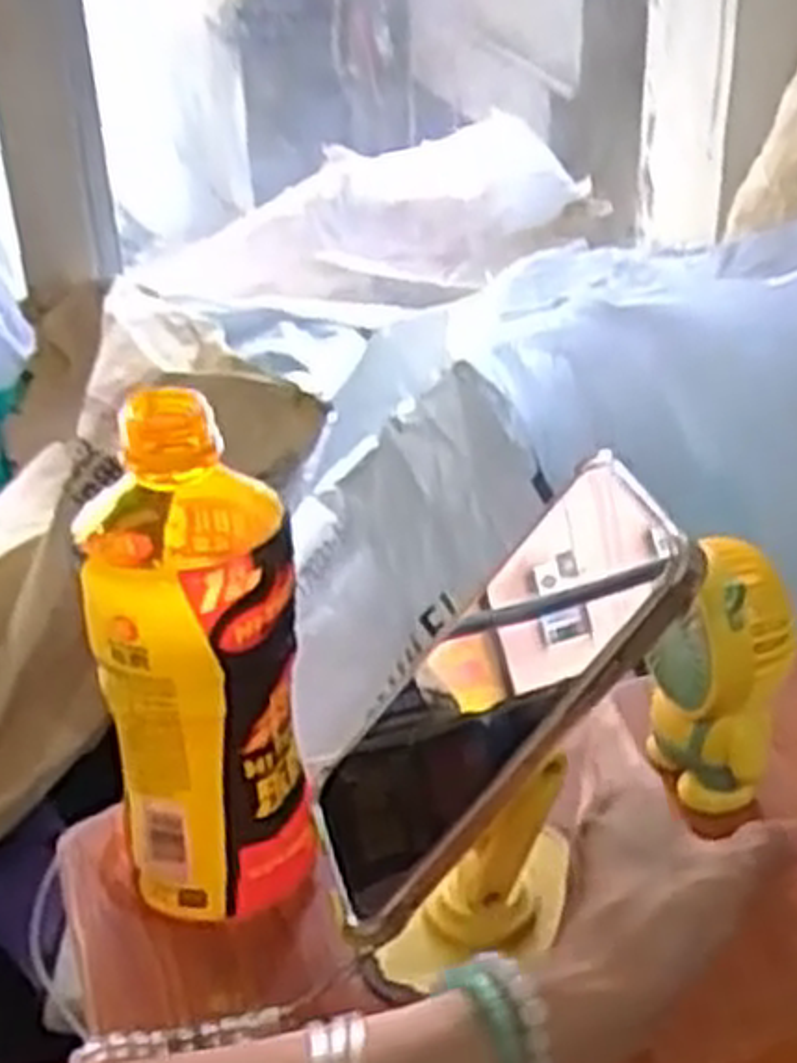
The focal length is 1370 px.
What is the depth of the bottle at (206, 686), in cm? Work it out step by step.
Opposite edges: (162, 387), (233, 918)
Real span ≈ 18.4 cm
Span in the image = √((233 - 162)² + (918 - 387)²) = 536 px
Distance from the camera = focal length · real span / span in the image = 1370 · 18.4 / 536 = 47.0 cm
